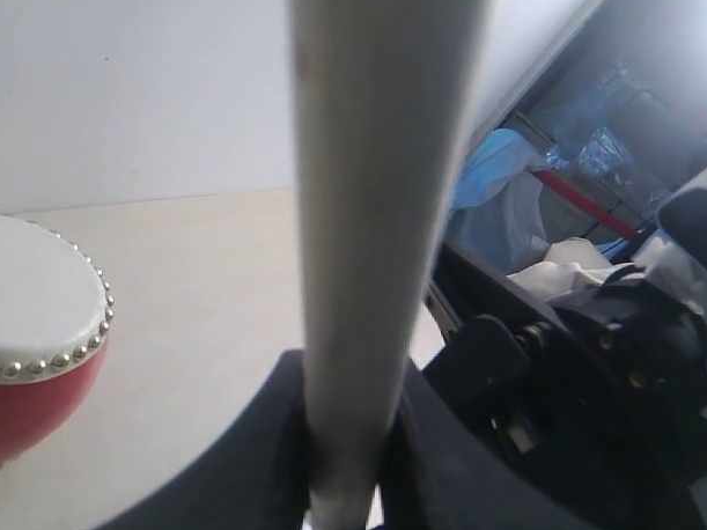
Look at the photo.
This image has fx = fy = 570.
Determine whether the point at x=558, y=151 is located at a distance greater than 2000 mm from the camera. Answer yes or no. yes
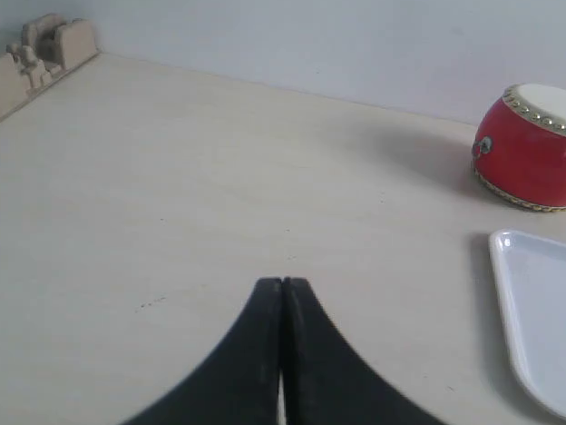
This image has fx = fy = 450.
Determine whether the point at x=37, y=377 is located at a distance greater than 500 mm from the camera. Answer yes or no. no
